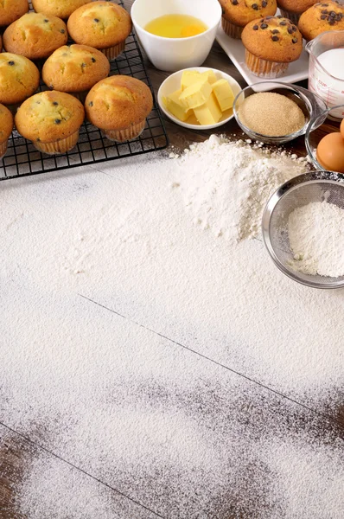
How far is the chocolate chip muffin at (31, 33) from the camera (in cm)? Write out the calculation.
Edges: (2, 36), (68, 36)
Actual size ≈ 7.3 cm
Apparent size = 68 - 2 = 66 px
Focal length ≈ 1060 px
Depth = focal length × actual size / apparent size = 1060 × 7.3 / 66 = 117.2 cm
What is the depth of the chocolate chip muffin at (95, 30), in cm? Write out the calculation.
Edges: (69, 16), (124, 45)
Actual size ≈ 7.1 cm
Apparent size = √((124 - 69)² + (45 - 16)²) = 62 px
Depth = focal length × actual size / apparent size = 1060 × 7.1 / 62 = 121.4 cm
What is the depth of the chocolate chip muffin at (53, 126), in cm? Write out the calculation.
Edges: (14, 121), (83, 121)
Actual size ≈ 7.4 cm
Apparent size = 83 - 14 = 69 px
Depth = focal length × actual size / apparent size = 1060 × 7.4 / 69 = 113.7 cm
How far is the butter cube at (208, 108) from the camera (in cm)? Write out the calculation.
Edges: (212, 93), (201, 124)
Actual size ≈ 3.7 cm
Apparent size = √((212 - 201)² + (124 - 93)²) = 33 px
Depth = focal length × actual size / apparent size = 1060 × 3.7 / 33 = 118.8 cm
